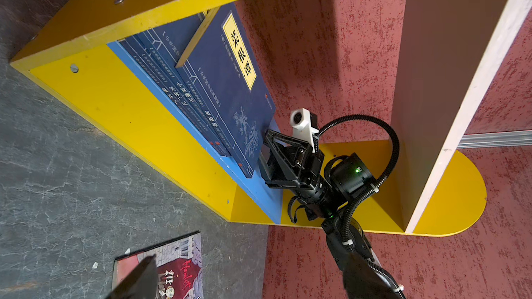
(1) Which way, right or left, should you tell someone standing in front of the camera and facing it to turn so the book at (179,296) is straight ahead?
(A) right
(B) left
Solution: A
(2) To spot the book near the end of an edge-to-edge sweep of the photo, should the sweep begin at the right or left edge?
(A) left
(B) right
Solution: B
